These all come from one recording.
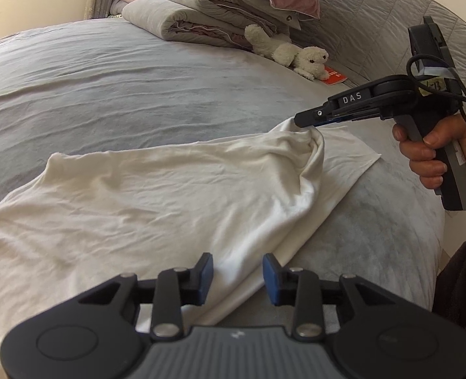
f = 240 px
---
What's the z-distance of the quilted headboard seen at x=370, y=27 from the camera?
Around 0.738 m.
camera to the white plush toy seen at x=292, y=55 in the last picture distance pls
Around 0.731 m.
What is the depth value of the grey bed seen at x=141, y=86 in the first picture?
Around 0.358 m.
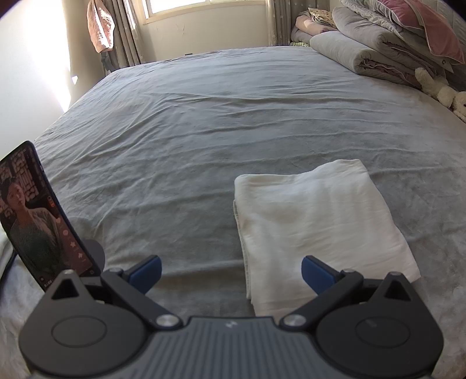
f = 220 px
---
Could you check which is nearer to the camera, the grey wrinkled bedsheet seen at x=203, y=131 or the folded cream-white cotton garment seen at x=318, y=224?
The folded cream-white cotton garment.
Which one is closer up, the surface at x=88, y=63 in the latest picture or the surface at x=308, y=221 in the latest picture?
The surface at x=308, y=221 in the latest picture.
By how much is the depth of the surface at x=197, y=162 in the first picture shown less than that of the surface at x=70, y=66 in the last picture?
1.090 m.
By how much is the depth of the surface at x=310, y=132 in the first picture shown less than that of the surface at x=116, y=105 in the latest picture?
0.359 m.
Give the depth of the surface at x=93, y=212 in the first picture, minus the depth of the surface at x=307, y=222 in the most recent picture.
-0.042 m.
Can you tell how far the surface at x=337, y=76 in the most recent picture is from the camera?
Around 0.628 m.
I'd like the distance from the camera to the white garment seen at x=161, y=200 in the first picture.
Around 0.191 m.
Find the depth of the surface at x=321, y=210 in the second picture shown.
Around 0.211 m.
